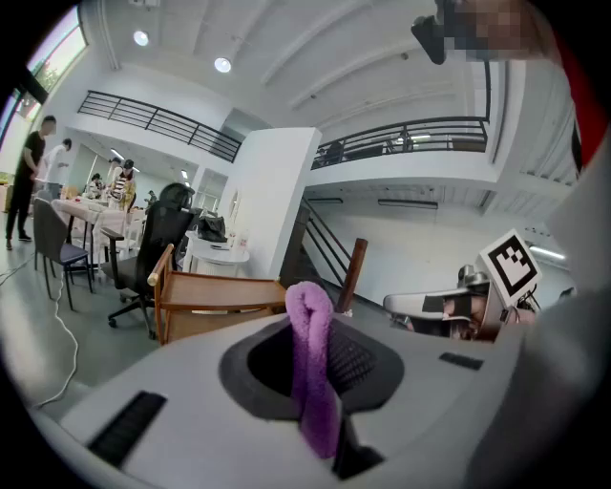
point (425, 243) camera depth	2.42 m
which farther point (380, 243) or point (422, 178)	point (380, 243)
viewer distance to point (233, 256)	0.96 m
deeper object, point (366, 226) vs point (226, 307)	point (366, 226)
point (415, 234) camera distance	2.59 m
